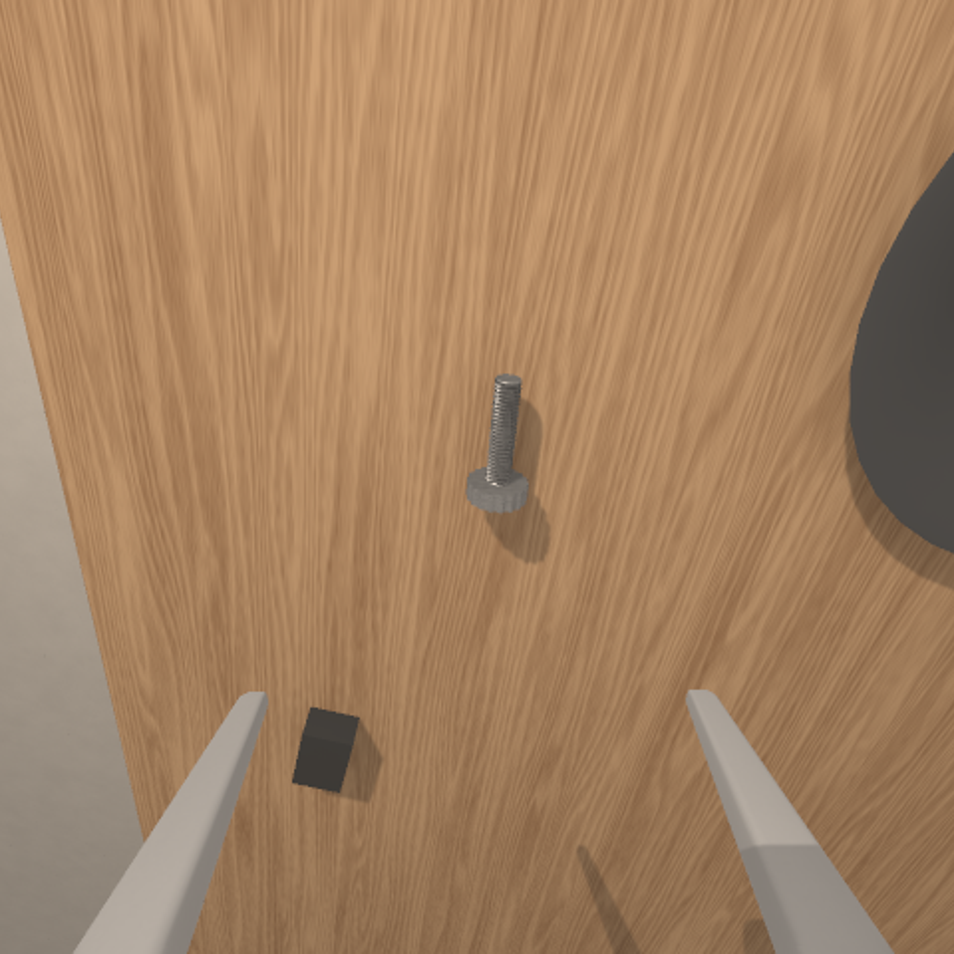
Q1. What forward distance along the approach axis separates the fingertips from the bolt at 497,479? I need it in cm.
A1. 11.8 centimetres.

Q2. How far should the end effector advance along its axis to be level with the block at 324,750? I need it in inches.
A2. Looks like 4.7 inches.

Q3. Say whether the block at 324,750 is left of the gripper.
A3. yes

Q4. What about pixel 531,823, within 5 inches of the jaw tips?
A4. no

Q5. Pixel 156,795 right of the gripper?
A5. no

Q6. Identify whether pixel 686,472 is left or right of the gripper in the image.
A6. Right, that's it.

